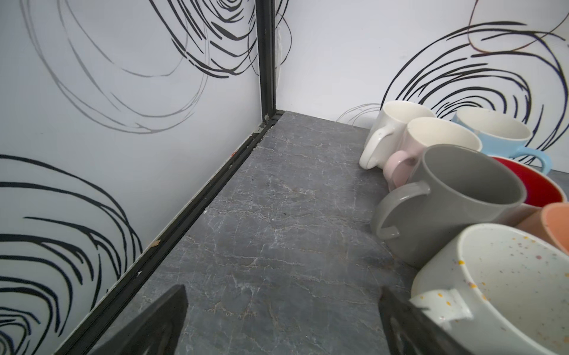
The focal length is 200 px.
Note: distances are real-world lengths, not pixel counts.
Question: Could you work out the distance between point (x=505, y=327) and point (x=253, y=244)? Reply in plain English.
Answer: In the real scene, point (x=505, y=327) and point (x=253, y=244) are separated by 218mm, point to point.

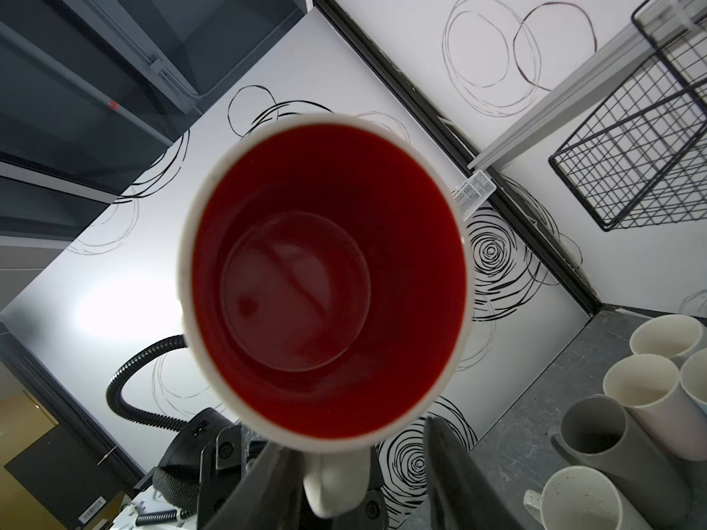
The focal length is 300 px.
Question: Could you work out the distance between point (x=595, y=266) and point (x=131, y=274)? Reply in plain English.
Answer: In the real scene, point (x=595, y=266) and point (x=131, y=274) are separated by 1057mm, point to point.

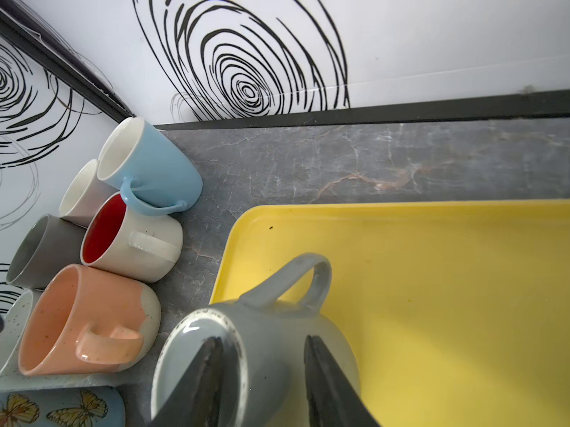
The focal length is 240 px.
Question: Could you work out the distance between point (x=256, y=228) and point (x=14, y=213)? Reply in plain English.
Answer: In the real scene, point (x=256, y=228) and point (x=14, y=213) are separated by 597mm, point to point.

